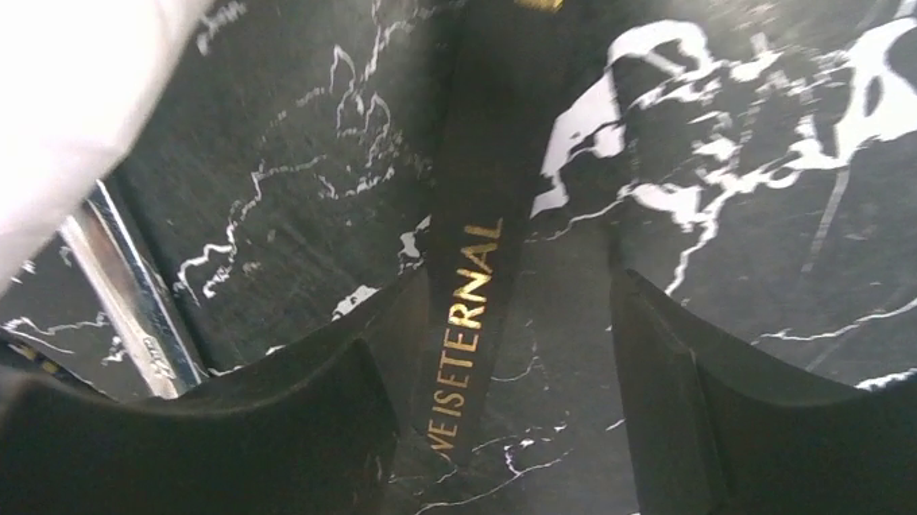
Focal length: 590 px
Would a move to the left bring the gripper in line with the ribbon @ column 472, row 281?
(1) Yes (2) No
1
Going 0.7 in along the direction the fingers point: short of the ribbon @ column 472, row 281 still?
(1) No (2) Yes
1
